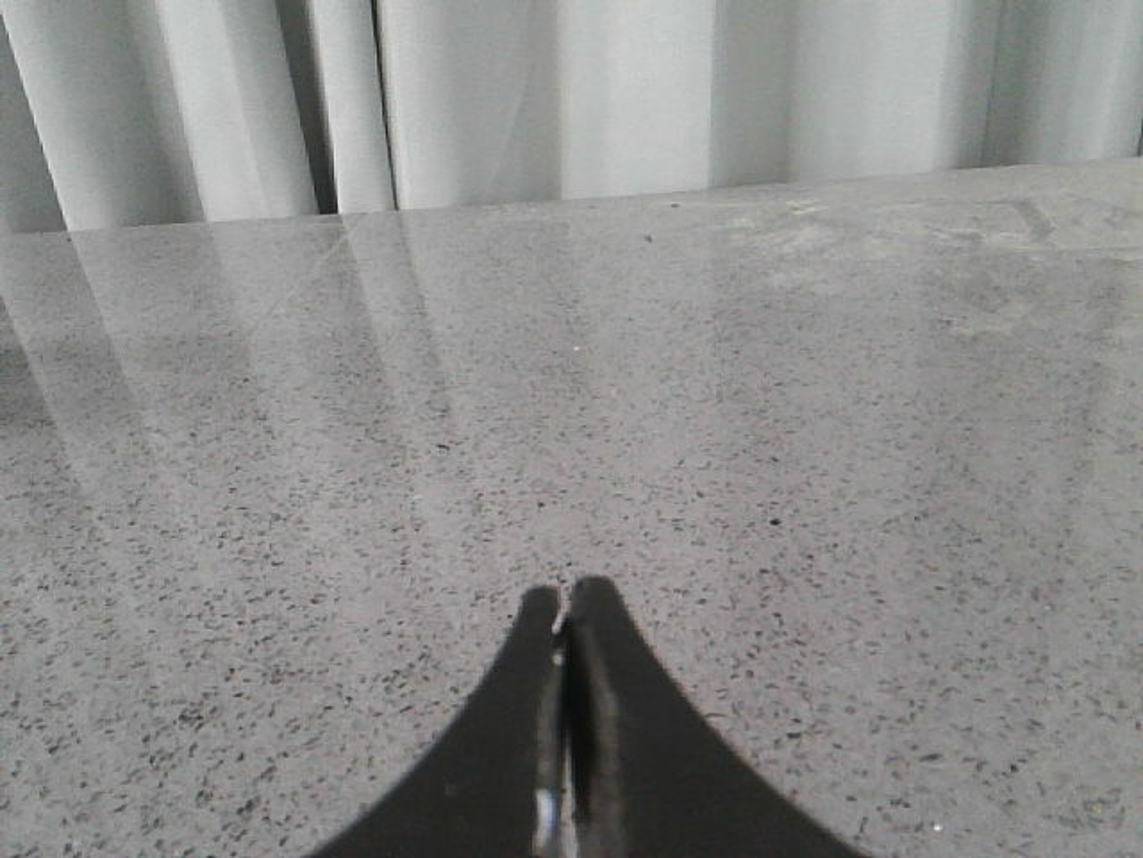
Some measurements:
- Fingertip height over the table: 77 millimetres
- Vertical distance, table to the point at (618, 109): 58 millimetres
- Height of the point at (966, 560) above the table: 0 millimetres
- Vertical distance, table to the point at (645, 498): 0 millimetres
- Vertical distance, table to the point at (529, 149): 34 millimetres
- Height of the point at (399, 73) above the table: 94 millimetres
